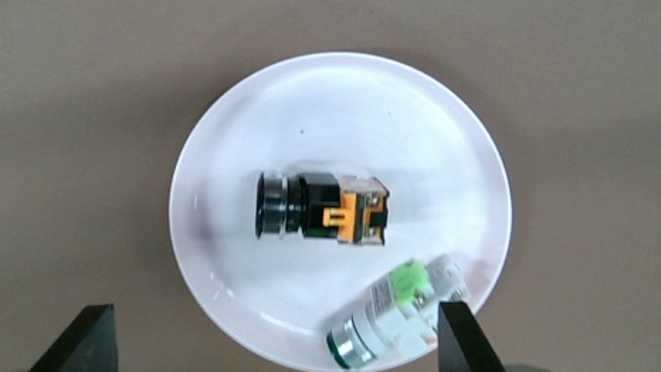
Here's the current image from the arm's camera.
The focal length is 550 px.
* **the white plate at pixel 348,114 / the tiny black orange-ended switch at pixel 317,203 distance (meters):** 0.05
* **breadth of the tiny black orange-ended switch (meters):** 0.03
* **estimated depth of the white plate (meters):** 0.30
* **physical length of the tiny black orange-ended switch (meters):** 0.06
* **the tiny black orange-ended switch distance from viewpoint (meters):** 0.27
